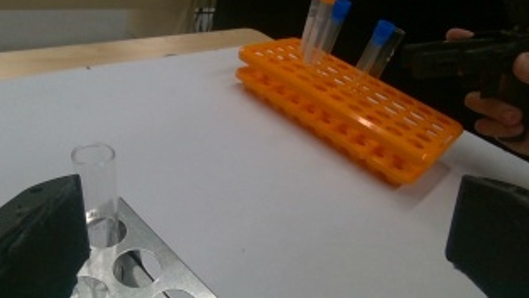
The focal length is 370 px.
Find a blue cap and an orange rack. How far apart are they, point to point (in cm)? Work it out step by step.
Blue cap: pixel (386, 27), depth ≈ 33.6 cm
Orange rack: pixel (379, 126), depth ≈ 35.2 cm
Gap in the image plane ≈ 8.8 cm
Depth gap = 35.2 − 33.6 = 1.6 cm
Distance = √(gap in the image plane² + depth gap²) = √(8.8² + 1.6²) = 8.9 cm
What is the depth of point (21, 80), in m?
0.362
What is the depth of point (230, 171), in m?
0.327
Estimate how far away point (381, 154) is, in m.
0.369
